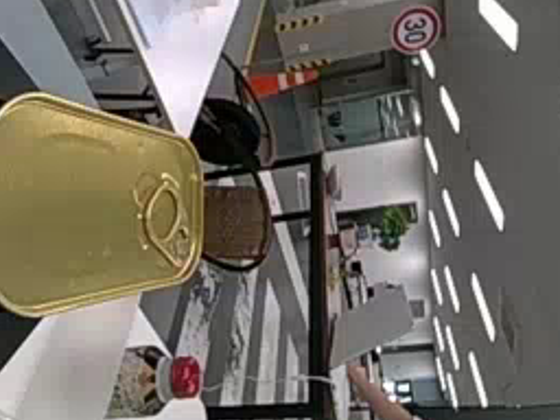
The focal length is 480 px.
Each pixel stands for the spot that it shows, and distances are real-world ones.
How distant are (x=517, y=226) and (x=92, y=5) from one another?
4.820 meters

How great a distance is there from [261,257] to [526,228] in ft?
13.948

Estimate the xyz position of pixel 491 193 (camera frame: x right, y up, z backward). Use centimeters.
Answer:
(252.2, 19.9, -582.3)

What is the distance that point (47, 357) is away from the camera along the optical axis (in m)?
0.411

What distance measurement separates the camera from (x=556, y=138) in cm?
398.3

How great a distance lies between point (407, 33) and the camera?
14.989 ft

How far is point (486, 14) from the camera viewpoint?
5.084 meters

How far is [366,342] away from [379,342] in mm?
51

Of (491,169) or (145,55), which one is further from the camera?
(491,169)

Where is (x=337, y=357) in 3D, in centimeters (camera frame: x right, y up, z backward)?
(14.9, -38.6, -125.0)

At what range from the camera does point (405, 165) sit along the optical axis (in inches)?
340.67

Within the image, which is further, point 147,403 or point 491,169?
point 491,169

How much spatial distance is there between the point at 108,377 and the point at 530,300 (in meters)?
5.582

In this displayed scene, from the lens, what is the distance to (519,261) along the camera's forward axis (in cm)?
530.8

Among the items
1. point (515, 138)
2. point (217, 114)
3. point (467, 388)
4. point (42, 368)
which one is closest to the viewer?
point (42, 368)

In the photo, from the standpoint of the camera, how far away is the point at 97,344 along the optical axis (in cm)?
41.0

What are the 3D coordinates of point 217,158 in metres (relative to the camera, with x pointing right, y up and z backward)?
(-0.236, 0.193, -1.767)

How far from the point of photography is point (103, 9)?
1.962m

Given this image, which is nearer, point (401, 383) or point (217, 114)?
point (217, 114)

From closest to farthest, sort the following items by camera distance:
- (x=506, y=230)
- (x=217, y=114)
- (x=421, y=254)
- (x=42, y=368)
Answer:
(x=42, y=368) → (x=217, y=114) → (x=506, y=230) → (x=421, y=254)

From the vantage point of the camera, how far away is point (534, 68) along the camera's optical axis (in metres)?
4.173

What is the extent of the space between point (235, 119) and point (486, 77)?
4570 millimetres

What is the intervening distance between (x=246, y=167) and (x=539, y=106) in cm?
348.6
